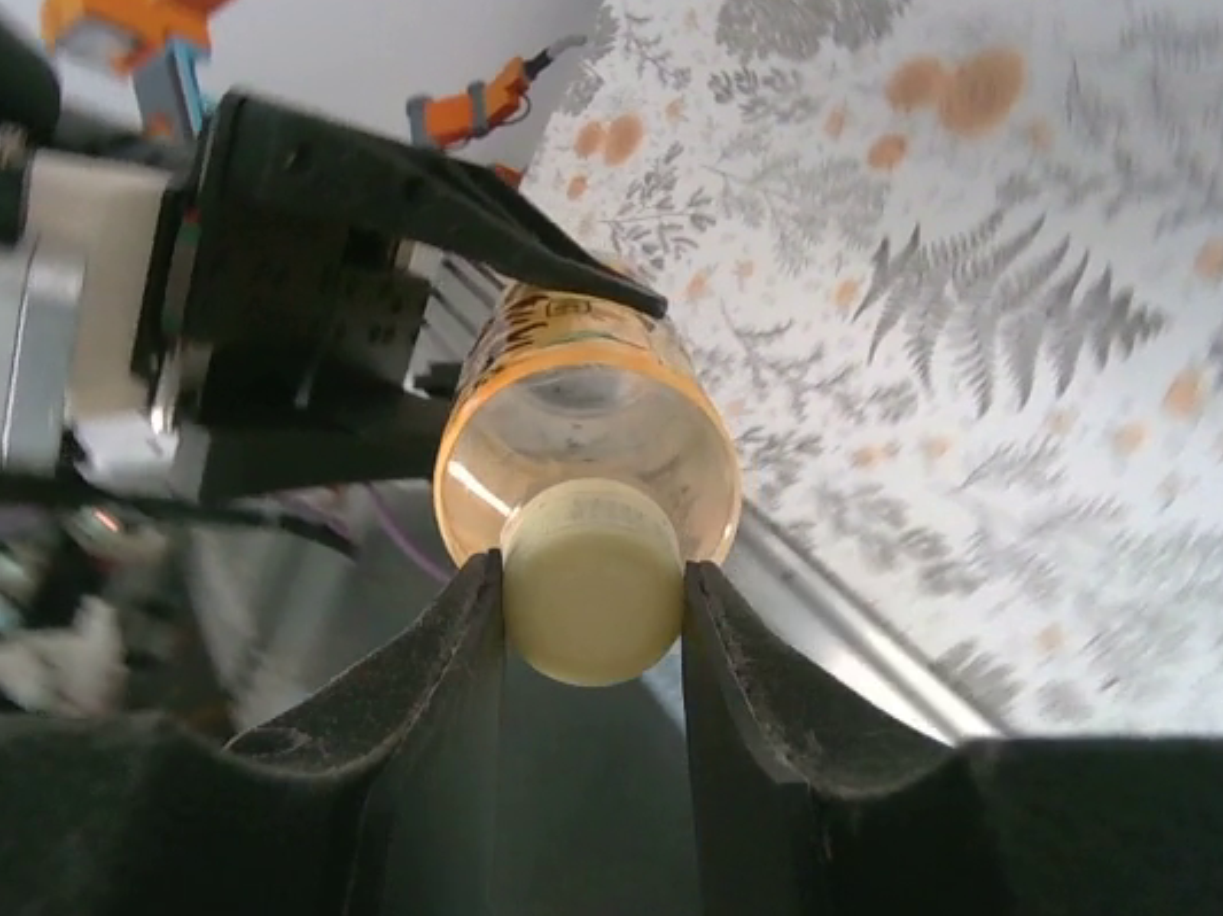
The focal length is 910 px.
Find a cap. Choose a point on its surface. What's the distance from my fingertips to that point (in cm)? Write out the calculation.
Where the fingertips would meet: pixel (599, 574), depth ~ 14.9 cm
Cap: pixel (593, 581), depth ~ 12.7 cm
Ahead = object depth - fingertip depth = 12.7 - 14.9 = -2.2 cm
Right of the fingertips ~ -0.1 cm
Down from the fingertips ~ -0.2 cm
Total distance = sqrt(ahead**2 + right**2 + down**2) = sqrt((-2.2)**2 + (-0.1)**2 + (-0.2)**2) = 2.2 cm
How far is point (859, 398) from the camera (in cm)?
49.6
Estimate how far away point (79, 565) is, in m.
1.274
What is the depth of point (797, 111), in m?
0.559
